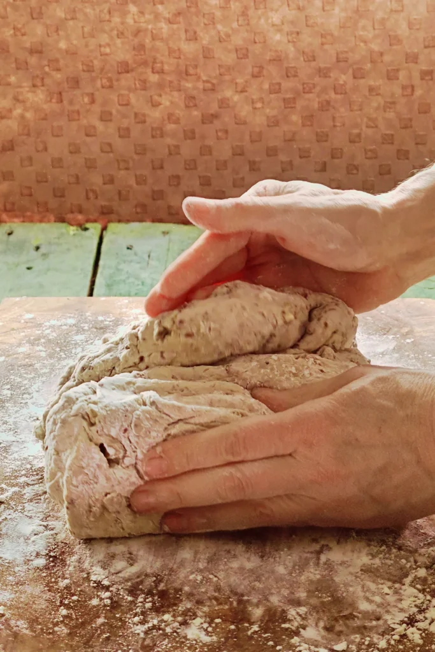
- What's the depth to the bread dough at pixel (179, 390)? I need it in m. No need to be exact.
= 0.62
